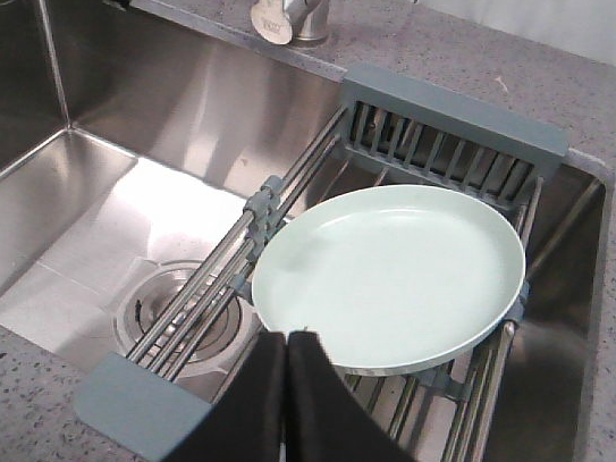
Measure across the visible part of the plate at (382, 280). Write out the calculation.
Actual span: about 17.5 cm
Edges: (253, 280), (522, 280)
Apparent span = 522 - 253 = 269 px
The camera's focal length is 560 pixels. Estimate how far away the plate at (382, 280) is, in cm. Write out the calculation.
Depth = focal length * actual span / apparent span = 560 * 17.5 / 269 = 36.4 cm
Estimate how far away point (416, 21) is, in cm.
58.1
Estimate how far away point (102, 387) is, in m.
0.266
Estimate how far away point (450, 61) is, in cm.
52.9
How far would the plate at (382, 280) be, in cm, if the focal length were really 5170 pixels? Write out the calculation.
Depth = focal length * actual span / apparent span = 5170 * 17.5 / 269 = 336.3 cm
